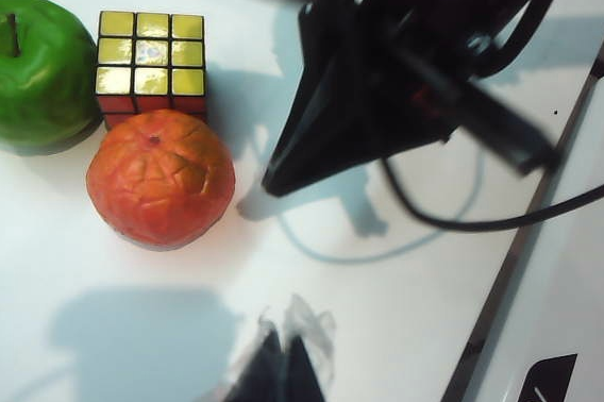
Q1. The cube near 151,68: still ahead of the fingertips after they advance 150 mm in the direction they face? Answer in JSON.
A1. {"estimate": true}

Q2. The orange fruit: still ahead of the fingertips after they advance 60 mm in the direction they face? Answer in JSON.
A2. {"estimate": true}

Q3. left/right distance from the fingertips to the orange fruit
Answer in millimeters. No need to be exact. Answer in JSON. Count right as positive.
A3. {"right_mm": -73}

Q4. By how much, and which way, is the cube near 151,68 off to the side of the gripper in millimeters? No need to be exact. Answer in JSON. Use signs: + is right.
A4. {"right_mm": -90}

